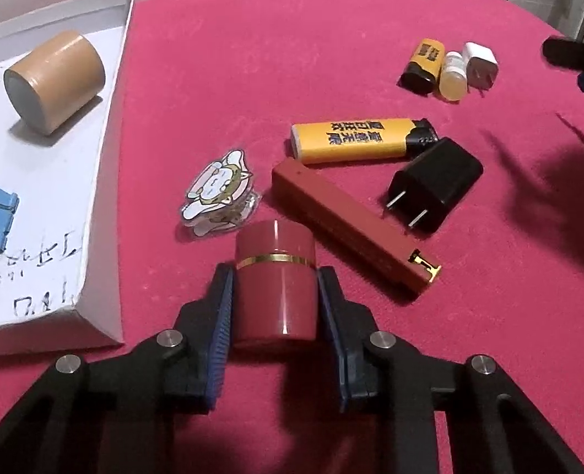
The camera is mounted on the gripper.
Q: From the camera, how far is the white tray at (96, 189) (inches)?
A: The depth is 4.0 inches.
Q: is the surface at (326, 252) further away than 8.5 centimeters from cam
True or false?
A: true
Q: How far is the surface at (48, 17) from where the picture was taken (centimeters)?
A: 20.7 centimeters from the camera.
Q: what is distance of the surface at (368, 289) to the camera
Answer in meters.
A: Approximately 0.133 meters.
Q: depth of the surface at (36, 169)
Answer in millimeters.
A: Maybe 147 millimeters.
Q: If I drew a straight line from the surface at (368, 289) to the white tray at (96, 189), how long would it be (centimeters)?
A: My estimate is 10.8 centimeters.
